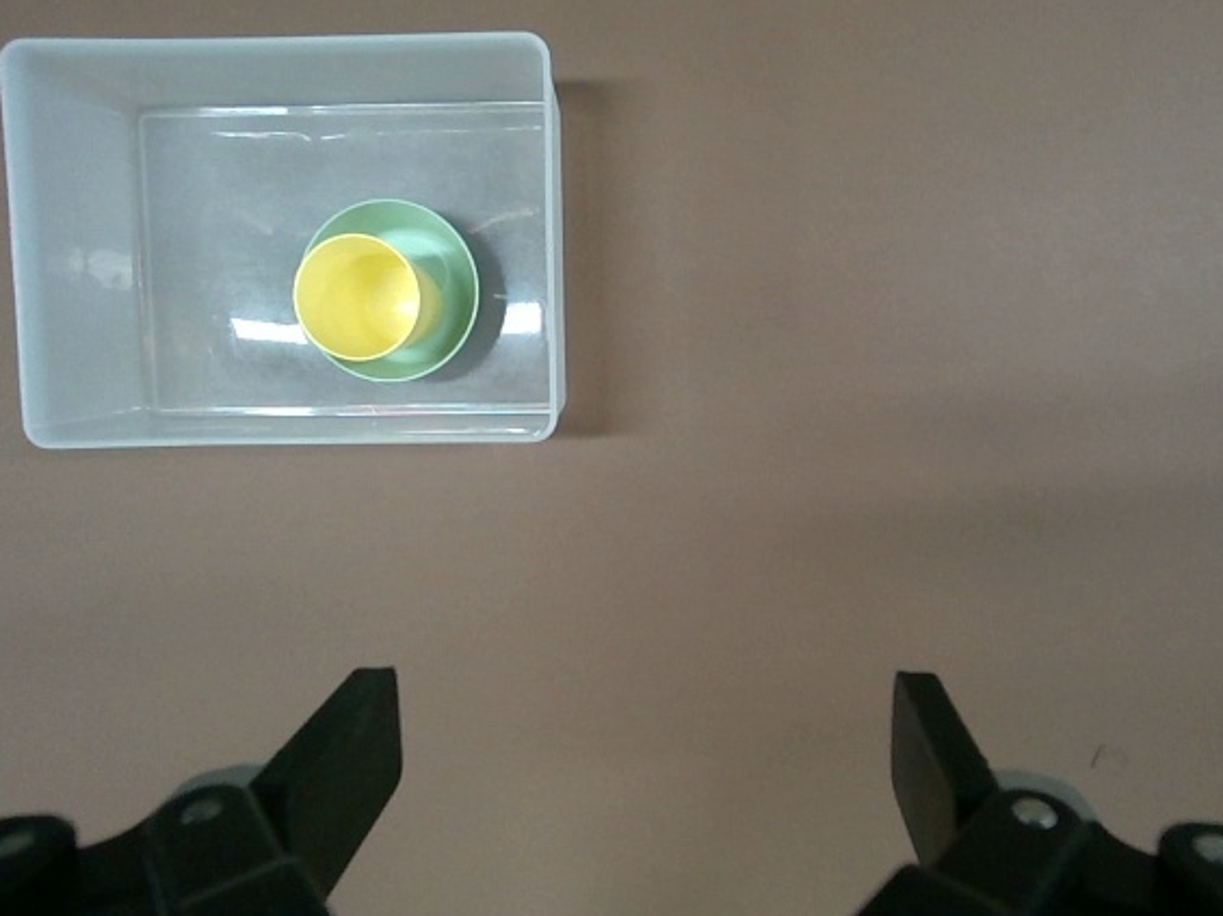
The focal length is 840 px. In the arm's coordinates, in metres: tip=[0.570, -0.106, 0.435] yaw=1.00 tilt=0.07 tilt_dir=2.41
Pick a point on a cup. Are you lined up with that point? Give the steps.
Cup: at (360, 295)
Spot straight below the gripper: (680, 480)
Gap right in the image ~ -0.200 m
Gap up in the image ~ 0.128 m
Image right, in the arm's axes = (cos(yaw), sin(yaw)) = (cos(1.00), sin(1.00)) = (0.540, 0.841)
Image up, in the arm's axes = (-sin(yaw), cos(yaw)) = (-0.841, 0.540)
Move = gap right * image right + gap up * image up = -0.200 * (0.540, 0.841) + 0.128 * (-0.841, 0.540) = (-0.216, -0.099) m
Target = tip + move = (0.570, -0.106) + (-0.216, -0.099) = (0.354, -0.205) m
Distance to move = sqrt((-0.216)**2 + (-0.099)**2) = 0.238 m
Lined up (within 0.02 m)? 0.238 >= 0.02, so no
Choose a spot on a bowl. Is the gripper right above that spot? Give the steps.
Bowl: at (446, 280)
Spot straight below the gripper: (680, 480)
Gap right in the image ~ -0.150 m
Gap up in the image ~ 0.139 m
Image right, in the arm's axes = (cos(yaw), sin(yaw)) = (cos(1.00), sin(1.00)) = (0.540, 0.841)
Image up, in the arm's axes = (-sin(yaw), cos(yaw)) = (-0.841, 0.540)
Move = gap right * image right + gap up * image up = -0.150 * (0.540, 0.841) + 0.139 * (-0.841, 0.540) = (-0.198, -0.051) m
Target = tip + move = (0.570, -0.106) + (-0.198, -0.051) = (0.372, -0.157) m
Distance to move = sqrt((-0.198)**2 + (-0.051)**2) = 0.204 m
Lined up (within 0.02 m)? 0.204 >= 0.02, so no
